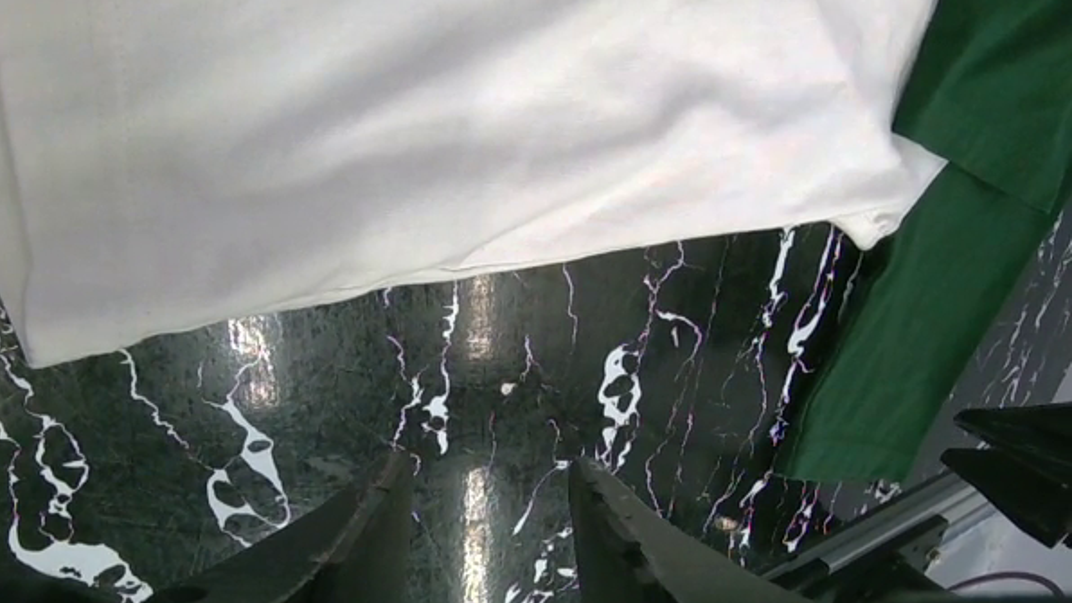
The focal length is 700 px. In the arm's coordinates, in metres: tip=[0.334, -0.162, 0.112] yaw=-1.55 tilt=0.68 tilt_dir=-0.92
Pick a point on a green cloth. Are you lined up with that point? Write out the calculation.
Green cloth: pixel (986, 99)
Where the gripper would land if it went straight down: (321, 316)
Error right in the picture ≈ 0.346 m
Error up in the picture ≈ 0.051 m
Picture right, in the arm's axes = (cos(yaw), sin(yaw)) = (cos(-1.55), sin(-1.55)) = (0.021, -1.000)
Picture up, in the arm's axes = (-sin(yaw), cos(yaw)) = (1.000, 0.021)
Move = error right × picture right + error up × picture up = 0.346 × (0.021, -1.000) + 0.051 × (1.000, 0.021) = (0.058, -0.345) m
New position = tip + move = (0.334, -0.162) + (0.058, -0.345) = (0.392, -0.507) m
Length of the move = √(0.058² + (-0.345)²) = 0.350 m
Lined up (within 0.02 m)? 0.350 ≥ 0.02, so no
